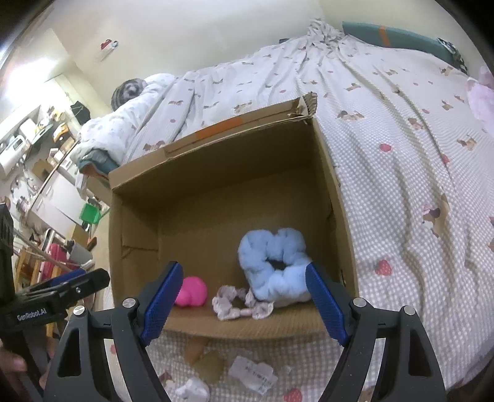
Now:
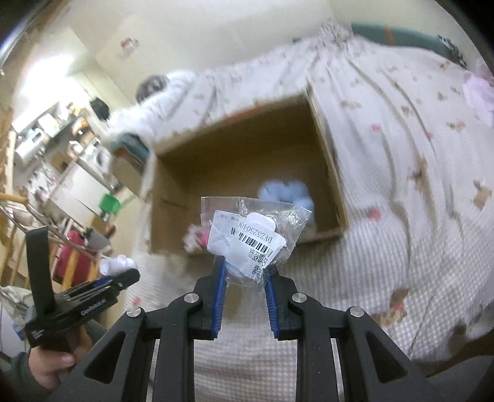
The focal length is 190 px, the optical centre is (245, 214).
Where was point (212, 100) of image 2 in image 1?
[190, 105]
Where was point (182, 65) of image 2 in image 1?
[163, 67]
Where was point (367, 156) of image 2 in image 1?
[375, 186]
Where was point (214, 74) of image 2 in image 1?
[194, 77]
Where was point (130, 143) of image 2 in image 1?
[98, 160]
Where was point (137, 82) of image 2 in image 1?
[114, 86]
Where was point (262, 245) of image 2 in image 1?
out of view
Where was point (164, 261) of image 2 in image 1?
hidden
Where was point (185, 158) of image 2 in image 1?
[147, 192]
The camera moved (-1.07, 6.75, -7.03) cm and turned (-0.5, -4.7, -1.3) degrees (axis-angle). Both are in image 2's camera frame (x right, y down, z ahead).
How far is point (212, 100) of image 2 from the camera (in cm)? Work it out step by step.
Same point in image 1: (190, 105)
Lens distortion: too large to triangulate
Estimated depth ≈ 80.7 cm
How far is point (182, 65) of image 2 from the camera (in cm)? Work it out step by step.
Same point in image 1: (163, 67)
Lens distortion: too large to triangulate
Estimated depth ≈ 122.3 cm
